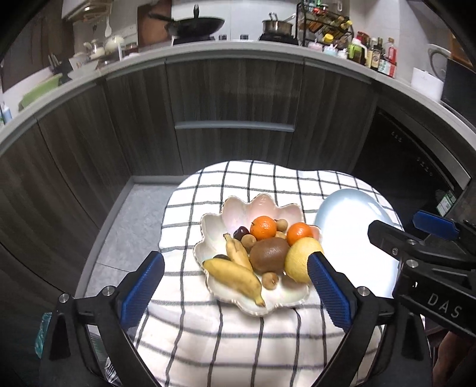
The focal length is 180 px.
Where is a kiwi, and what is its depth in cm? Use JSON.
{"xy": [269, 253], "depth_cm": 25.2}
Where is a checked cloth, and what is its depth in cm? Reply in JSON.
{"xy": [223, 342], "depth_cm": 20.5}
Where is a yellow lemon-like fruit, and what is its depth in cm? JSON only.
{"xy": [300, 257], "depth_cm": 21.5}
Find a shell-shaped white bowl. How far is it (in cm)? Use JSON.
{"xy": [215, 229], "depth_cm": 29.9}
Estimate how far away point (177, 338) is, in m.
0.203
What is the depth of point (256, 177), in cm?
45.0
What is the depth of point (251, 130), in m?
0.828
